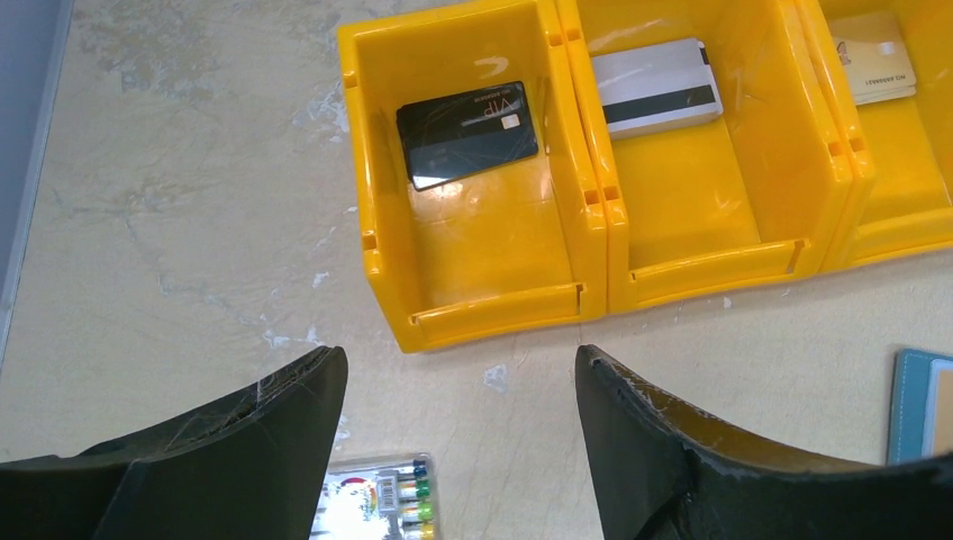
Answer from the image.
If you crop this photo a little at a time from the top edge, which of the black card at (468,134) or the tan card at (868,38) gets cut off first?
[a] the black card
[b] the tan card
Answer:
b
From the camera's view, which side of the gripper is the tan card at (868,38) not on, left or right?
[a] right
[b] left
Answer:
b
If objects in the photo were listed from top to bottom, which of the black card at (468,134) or the tan card at (868,38) would come earlier?
[a] the black card
[b] the tan card
Answer:
b
If every pixel's y were replaced by height minus y, which side would the tan card at (868,38) land on, left or right?
[a] left
[b] right
Answer:
b
